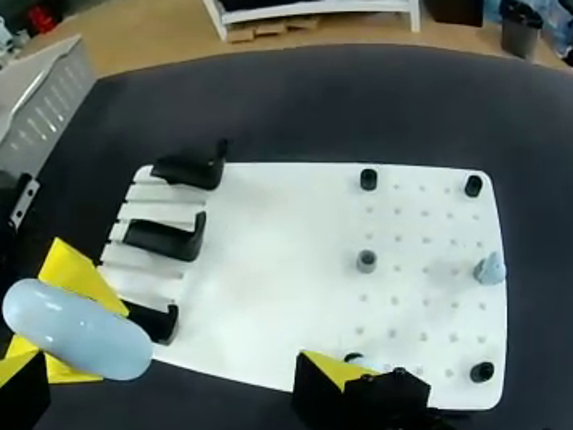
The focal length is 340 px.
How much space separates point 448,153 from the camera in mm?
247

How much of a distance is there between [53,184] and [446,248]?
1.256 feet

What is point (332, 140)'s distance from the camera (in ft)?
0.889

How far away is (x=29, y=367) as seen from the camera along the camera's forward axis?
6.8cm

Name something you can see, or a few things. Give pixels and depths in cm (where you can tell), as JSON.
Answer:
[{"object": "small pale blue earbud", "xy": [486, 268]}, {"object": "grey peg", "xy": [367, 260], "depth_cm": 20.2}]

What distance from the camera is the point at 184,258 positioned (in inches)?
8.67

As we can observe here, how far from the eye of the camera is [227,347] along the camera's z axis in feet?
0.630

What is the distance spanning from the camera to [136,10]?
2.599 meters

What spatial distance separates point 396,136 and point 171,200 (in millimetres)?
190

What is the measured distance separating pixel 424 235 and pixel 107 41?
302.9 cm

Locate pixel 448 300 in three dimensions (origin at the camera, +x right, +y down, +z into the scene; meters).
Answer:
(0.102, 0.048, 0.187)

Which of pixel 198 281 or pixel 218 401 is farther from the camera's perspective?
pixel 198 281

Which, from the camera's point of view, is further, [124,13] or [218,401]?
[124,13]

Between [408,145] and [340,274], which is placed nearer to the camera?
[340,274]

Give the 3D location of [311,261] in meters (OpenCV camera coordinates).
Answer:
(0.016, 0.029, 0.214)

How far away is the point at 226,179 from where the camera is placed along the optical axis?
0.261 meters

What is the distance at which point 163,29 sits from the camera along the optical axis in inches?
84.91

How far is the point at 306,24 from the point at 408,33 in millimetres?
571
